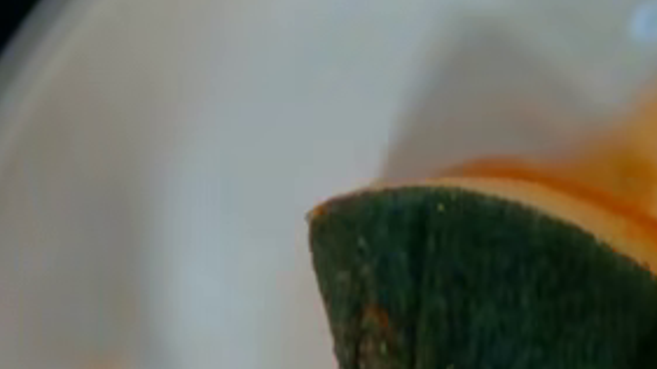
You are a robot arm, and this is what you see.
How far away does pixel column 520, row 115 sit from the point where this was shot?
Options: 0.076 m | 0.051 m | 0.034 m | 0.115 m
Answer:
0.115 m
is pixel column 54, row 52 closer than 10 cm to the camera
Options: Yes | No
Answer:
No
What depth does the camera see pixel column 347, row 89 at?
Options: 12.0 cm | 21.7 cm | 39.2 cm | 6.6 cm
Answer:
12.0 cm
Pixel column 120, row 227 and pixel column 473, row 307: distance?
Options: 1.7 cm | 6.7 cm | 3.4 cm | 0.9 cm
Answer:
6.7 cm
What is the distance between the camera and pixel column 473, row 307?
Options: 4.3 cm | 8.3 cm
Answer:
8.3 cm
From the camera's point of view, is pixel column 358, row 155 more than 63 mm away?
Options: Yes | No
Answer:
Yes
